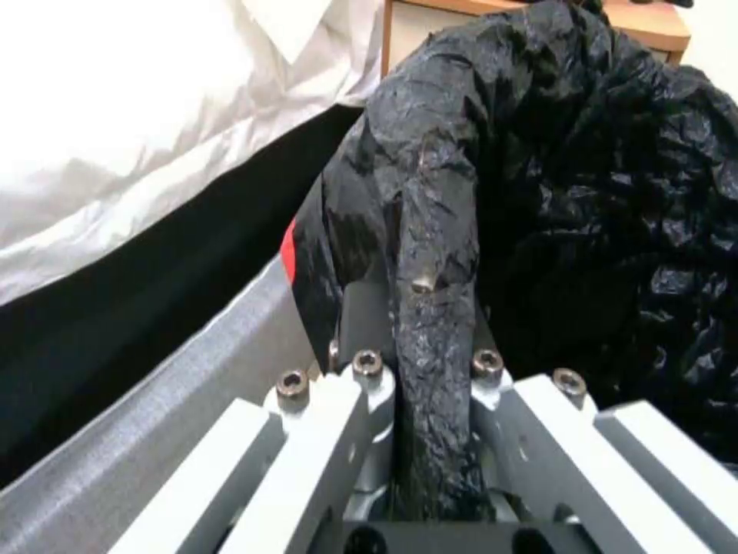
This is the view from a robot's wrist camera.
distant one of the spot at pixel (453, 51), the spot at pixel (420, 425): the spot at pixel (453, 51)
the spot at pixel (400, 92) camera range: 0.12 m
dist the spot at pixel (518, 419) to the spot at pixel (400, 92): 0.08 m
depth to the spot at pixel (130, 320): 0.38 m
depth to the spot at pixel (518, 419): 0.08 m
measured depth of the spot at pixel (562, 438): 0.07 m
depth of the spot at pixel (154, 118): 0.31 m
Euclidean the spot at pixel (420, 425)–the spot at pixel (130, 320): 0.38 m
